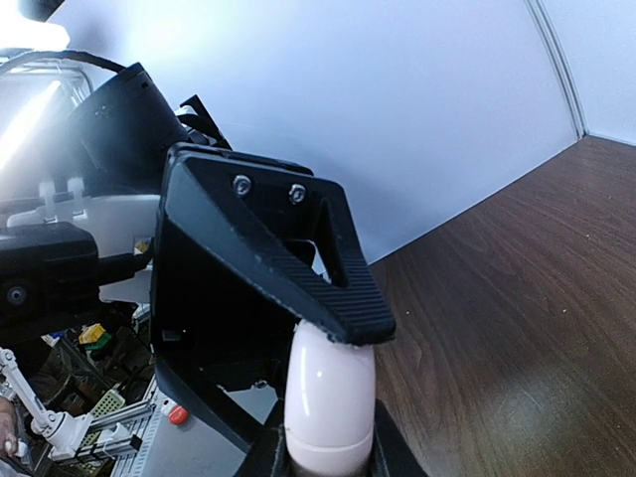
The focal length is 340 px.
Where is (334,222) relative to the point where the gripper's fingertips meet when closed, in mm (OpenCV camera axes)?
(2, -59, 16)

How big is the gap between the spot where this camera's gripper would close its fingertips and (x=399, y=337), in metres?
0.417

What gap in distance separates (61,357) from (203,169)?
315.4 cm

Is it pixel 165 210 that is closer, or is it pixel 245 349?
pixel 165 210

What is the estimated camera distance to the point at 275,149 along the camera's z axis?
0.662 metres

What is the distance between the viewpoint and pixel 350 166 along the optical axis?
0.684 m

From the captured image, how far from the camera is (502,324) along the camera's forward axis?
1.278ft

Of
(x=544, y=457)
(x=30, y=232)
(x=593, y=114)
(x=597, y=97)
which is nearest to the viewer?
(x=30, y=232)

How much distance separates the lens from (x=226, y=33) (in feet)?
1.867

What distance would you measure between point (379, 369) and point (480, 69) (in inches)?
24.88

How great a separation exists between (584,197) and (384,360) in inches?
17.78

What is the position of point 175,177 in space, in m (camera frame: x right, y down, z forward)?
(-0.045, -0.018, 0.095)

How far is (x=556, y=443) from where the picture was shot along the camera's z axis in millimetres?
224

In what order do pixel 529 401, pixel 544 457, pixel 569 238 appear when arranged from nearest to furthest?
pixel 544 457 → pixel 529 401 → pixel 569 238

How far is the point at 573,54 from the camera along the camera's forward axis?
54.0 centimetres

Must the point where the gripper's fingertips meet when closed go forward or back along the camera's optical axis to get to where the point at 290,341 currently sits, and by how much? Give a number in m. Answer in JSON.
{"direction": "forward", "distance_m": 0.062}

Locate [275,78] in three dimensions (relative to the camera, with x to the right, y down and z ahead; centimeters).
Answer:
(-9.3, -31.2, 61.1)

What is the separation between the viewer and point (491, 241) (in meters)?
0.540

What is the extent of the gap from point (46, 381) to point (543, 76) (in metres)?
3.337

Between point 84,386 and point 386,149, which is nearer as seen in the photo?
point 386,149

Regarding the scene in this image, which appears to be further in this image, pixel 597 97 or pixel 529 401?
pixel 597 97

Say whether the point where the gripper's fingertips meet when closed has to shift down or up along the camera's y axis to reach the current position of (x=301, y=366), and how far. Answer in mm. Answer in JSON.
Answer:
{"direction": "up", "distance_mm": 26}

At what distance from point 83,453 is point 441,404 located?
825mm

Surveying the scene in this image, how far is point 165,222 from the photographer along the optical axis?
109 millimetres

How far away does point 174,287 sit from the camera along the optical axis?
0.119 meters

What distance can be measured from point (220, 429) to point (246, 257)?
66mm

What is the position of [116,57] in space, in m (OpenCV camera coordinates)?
(-0.444, -0.386, 0.562)
